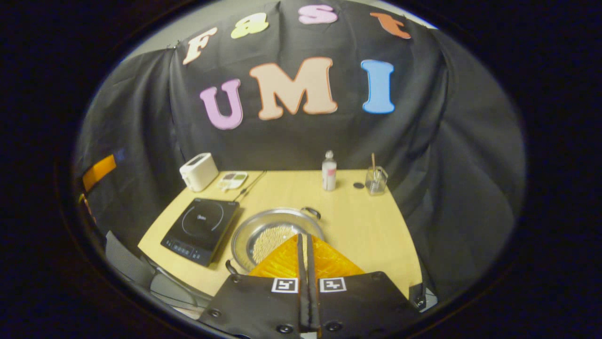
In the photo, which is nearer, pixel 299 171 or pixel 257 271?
pixel 257 271

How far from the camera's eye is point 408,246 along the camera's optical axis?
0.34 metres

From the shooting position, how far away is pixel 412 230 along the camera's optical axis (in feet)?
2.41

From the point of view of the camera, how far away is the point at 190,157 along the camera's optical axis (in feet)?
2.59

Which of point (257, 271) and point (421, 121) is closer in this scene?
point (257, 271)

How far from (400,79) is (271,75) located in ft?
1.98

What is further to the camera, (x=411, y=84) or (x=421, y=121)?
(x=421, y=121)

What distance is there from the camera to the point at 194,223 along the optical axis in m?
0.45

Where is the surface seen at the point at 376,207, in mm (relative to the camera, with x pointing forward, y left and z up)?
(532, -295, -154)

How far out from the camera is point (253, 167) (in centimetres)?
82.1

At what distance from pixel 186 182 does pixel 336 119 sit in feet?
2.85

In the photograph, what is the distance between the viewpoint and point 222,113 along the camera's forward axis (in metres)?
0.62

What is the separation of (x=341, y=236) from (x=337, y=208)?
0.14m

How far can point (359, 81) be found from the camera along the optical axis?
50.5cm

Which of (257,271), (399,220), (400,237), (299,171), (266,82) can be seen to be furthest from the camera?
(299,171)

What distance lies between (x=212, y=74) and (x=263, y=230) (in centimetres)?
84.4

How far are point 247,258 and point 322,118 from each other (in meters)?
0.68

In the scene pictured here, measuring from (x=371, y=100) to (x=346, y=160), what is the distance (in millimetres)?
367

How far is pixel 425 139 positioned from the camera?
0.60 metres

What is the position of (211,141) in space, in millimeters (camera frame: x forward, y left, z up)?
(721, 508, 206)

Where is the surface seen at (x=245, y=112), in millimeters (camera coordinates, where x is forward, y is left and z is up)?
(624, 267, 327)

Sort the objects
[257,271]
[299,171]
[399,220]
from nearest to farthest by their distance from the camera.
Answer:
[257,271] → [399,220] → [299,171]

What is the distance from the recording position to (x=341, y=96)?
561mm
